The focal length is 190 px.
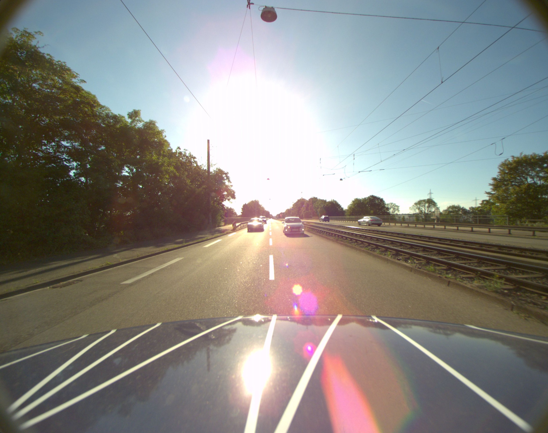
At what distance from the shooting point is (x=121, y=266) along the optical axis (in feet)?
22.4

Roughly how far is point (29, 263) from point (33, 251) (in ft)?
2.47

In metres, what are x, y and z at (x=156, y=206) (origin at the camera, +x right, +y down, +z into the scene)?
(-9.63, -0.95, 15.60)

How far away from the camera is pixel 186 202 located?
62.6 ft

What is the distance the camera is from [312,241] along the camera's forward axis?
12256 millimetres

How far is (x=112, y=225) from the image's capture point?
1393 centimetres

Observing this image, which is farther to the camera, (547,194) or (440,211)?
(440,211)

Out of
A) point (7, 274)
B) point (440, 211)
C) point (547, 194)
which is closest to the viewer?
point (7, 274)

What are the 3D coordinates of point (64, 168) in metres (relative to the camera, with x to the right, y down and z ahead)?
(-10.30, -2.46, 9.43)

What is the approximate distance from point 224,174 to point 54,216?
948 inches

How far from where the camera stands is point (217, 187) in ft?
99.7

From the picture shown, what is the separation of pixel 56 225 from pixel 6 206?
5.80ft

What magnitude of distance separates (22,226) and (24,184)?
63.9 inches

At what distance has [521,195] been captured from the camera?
718 inches

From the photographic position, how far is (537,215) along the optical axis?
17807 millimetres

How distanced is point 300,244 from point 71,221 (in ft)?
36.0

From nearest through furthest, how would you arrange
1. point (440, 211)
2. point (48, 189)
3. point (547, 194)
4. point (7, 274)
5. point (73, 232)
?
point (7, 274)
point (48, 189)
point (73, 232)
point (547, 194)
point (440, 211)

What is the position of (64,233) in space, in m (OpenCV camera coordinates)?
(-9.25, 0.64, 8.46)

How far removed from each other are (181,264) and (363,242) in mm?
9403

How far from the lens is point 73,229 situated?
9110 mm

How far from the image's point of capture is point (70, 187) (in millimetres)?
8562

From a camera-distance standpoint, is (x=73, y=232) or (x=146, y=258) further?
(x=73, y=232)

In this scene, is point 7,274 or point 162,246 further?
point 162,246
